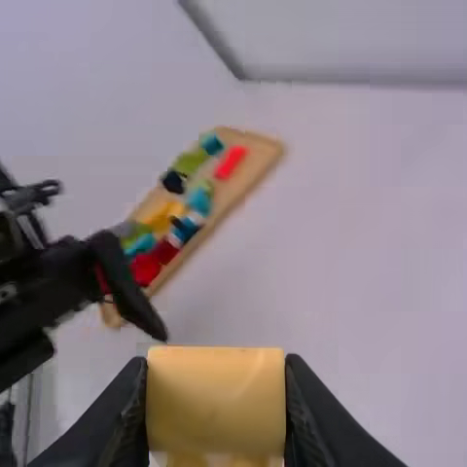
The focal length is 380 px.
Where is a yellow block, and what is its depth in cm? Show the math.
Location: (215, 398)
Edges: (147, 401), (284, 403)
Apparent span = sqrt((284 - 147)**2 + (403 - 401)**2) = 137 px
Real span ~ 3.0 cm
Distance from the camera = focal length * real span / apparent span = 380 * 3.0 / 137 = 8.3 cm
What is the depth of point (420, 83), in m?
0.475
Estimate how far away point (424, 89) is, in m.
0.442
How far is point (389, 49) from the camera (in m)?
0.473
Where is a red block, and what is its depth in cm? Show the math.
Location: (236, 153)
Edges: (218, 178), (242, 146)
Apparent span = sqrt((242 - 218)**2 + (178 - 146)**2) = 40 px
Real span ~ 6.7 cm
Distance from the camera = focal length * real span / apparent span = 380 * 6.7 / 40 = 63.6 cm
